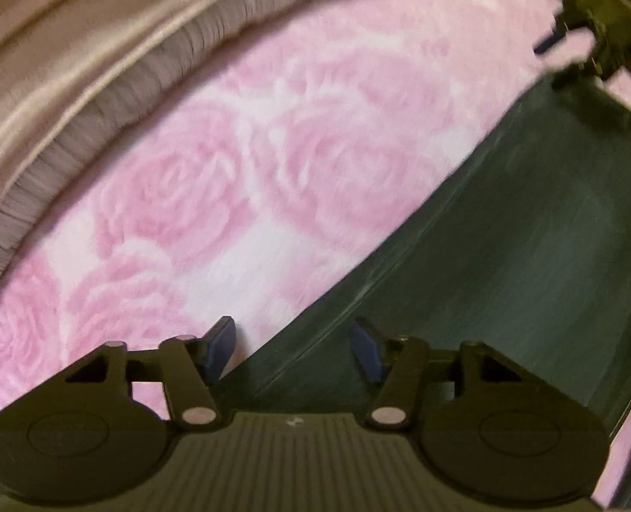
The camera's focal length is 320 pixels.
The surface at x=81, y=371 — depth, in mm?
70
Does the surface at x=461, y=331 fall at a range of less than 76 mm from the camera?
no
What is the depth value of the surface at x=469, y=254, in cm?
17.6
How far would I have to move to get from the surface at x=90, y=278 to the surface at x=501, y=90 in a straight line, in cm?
37.5
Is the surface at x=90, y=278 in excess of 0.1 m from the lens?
yes
